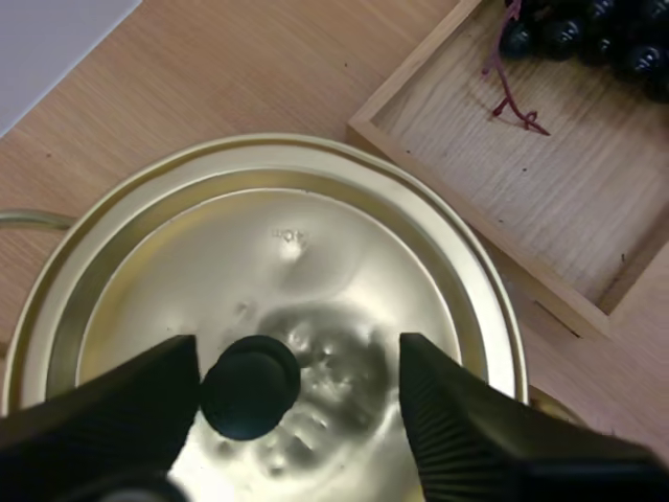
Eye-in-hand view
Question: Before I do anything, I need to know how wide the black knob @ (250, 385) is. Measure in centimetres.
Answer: 2.3 cm or so.

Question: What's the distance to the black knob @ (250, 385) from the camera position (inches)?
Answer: It's about 4.2 in away.

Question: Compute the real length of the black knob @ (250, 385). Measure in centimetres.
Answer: About 3.3 cm, I think.

